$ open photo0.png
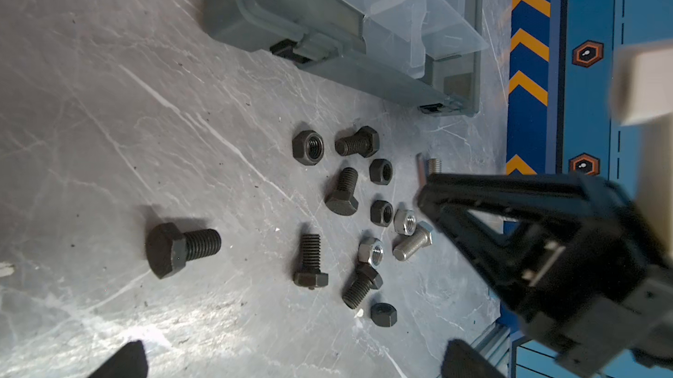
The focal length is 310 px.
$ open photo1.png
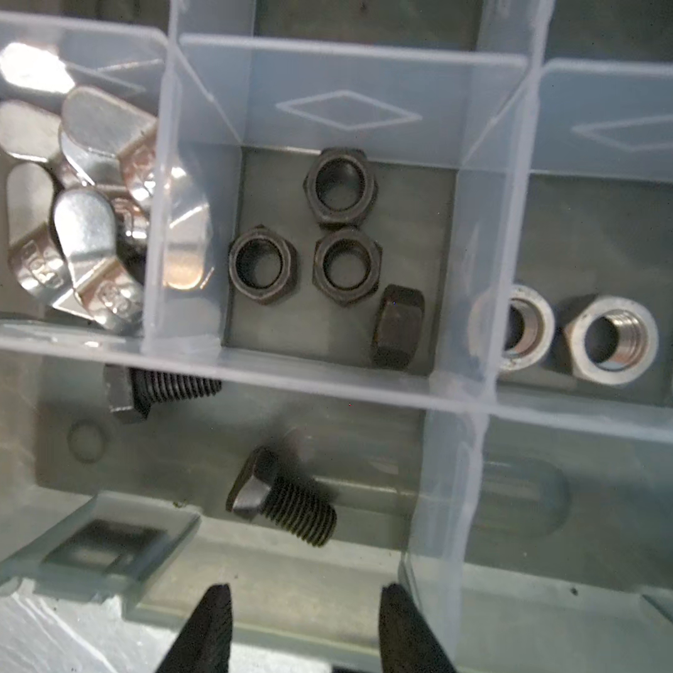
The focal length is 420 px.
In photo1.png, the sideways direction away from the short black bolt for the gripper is right.
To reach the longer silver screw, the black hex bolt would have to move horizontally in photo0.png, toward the right.
